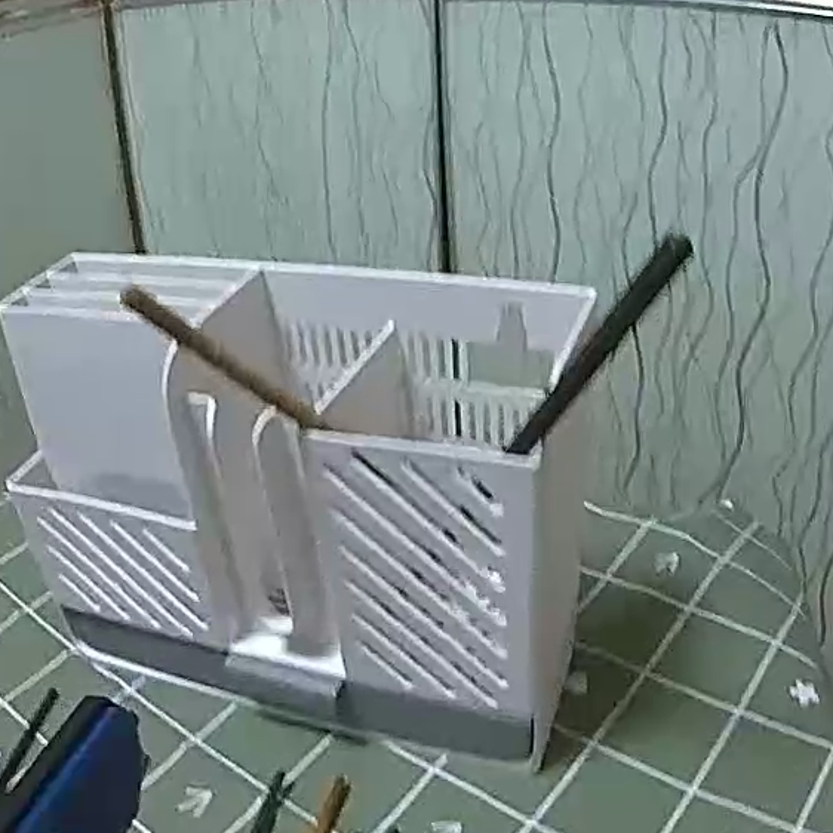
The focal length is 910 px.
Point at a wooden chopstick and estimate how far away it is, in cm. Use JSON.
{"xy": [137, 301], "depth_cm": 24.1}
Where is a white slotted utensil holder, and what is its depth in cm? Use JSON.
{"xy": [375, 569], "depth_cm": 32.4}
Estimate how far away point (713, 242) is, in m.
0.689
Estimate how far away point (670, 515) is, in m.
0.526
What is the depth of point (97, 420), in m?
0.354
